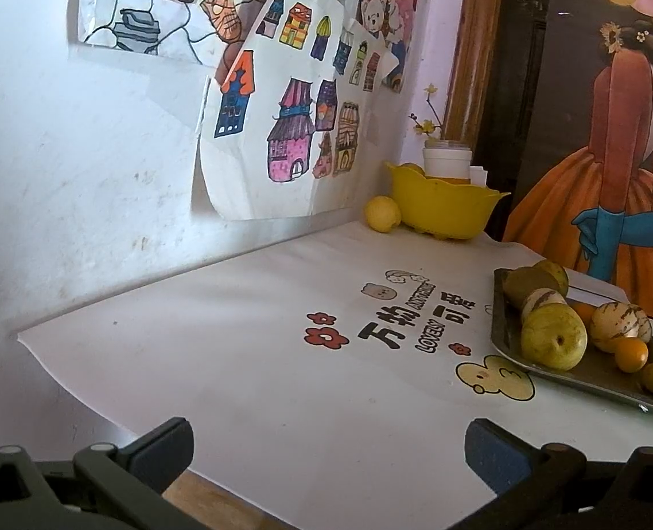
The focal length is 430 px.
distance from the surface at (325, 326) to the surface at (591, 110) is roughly 92.3 centimeters
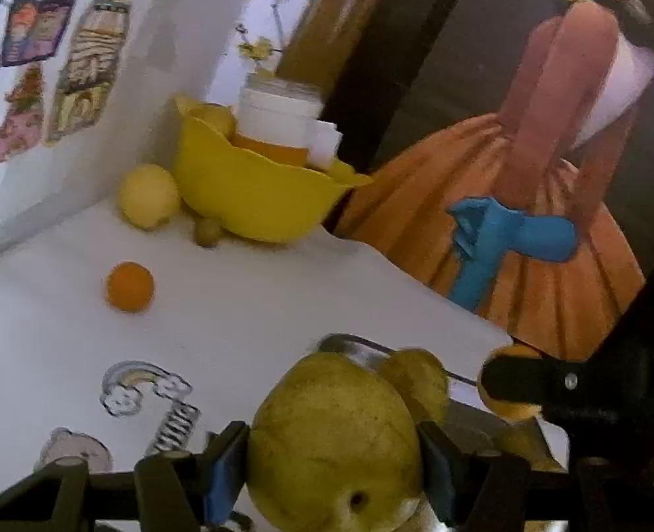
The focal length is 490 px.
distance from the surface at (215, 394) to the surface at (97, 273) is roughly 13.0 centimeters
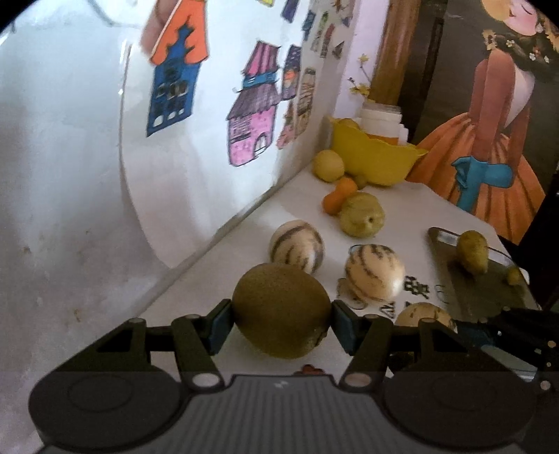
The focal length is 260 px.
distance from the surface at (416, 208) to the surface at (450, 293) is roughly 26.1 centimeters
